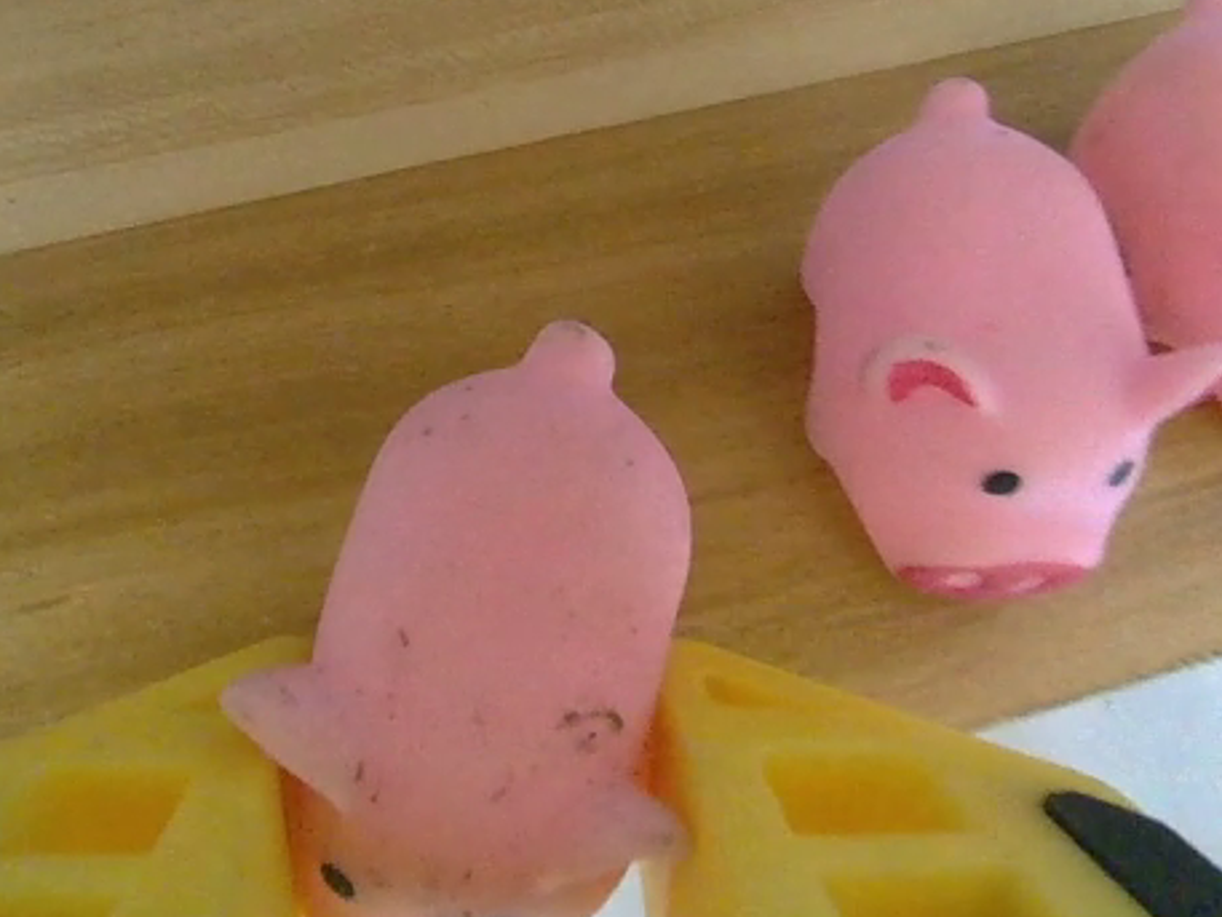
1. Relative to the pink figurine seen at 988,399, how far left/right, up/down and forward/back is the rounded pink plastic pig seen at 1196,145, using the camera's directions? Measure in mm.
right: 31, up: 25, forward: 17
2. Does the pink figurine have a width larger than 20 mm?
yes
